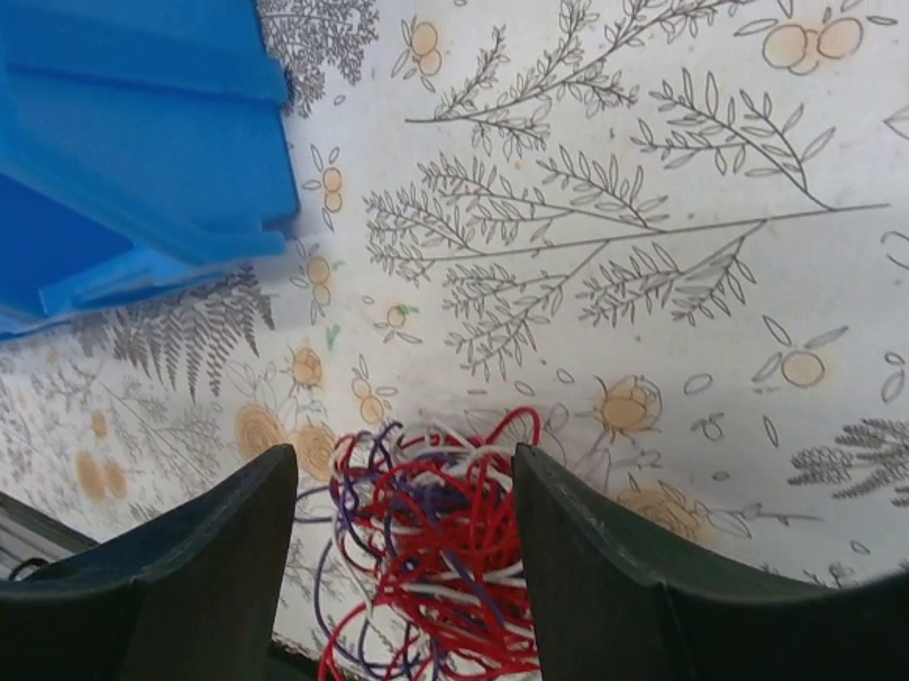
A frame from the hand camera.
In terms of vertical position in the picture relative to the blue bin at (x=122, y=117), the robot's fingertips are further down.
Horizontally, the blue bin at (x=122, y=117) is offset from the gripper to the left.
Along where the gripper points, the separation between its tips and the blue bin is 99 mm.
